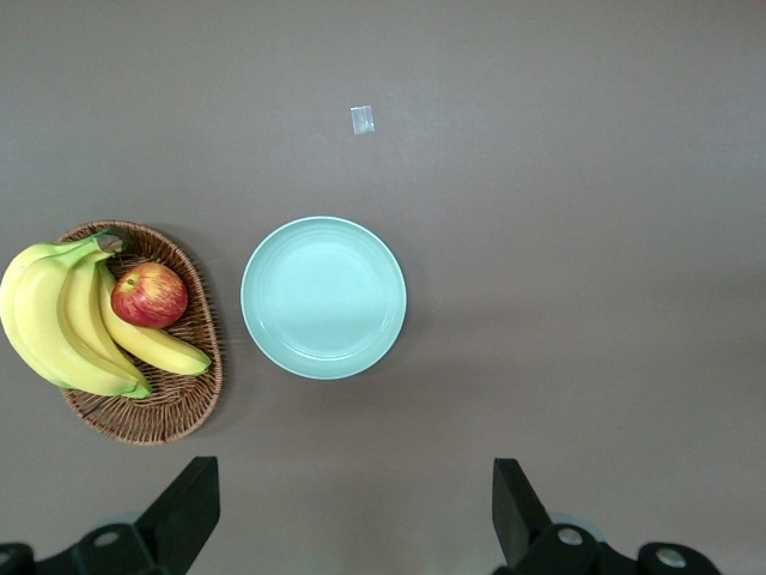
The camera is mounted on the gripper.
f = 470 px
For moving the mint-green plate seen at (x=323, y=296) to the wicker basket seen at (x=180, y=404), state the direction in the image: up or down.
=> down
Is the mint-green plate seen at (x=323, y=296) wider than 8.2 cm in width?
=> yes
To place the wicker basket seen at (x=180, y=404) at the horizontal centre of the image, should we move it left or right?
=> right
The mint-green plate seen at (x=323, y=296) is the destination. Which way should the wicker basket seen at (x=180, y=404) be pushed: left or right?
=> right
